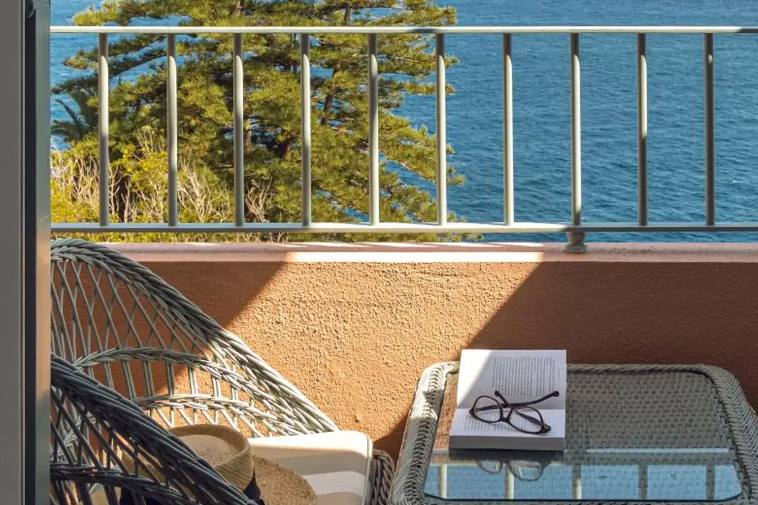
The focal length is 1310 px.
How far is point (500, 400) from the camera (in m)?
2.400
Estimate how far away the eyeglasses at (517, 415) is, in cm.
233.8
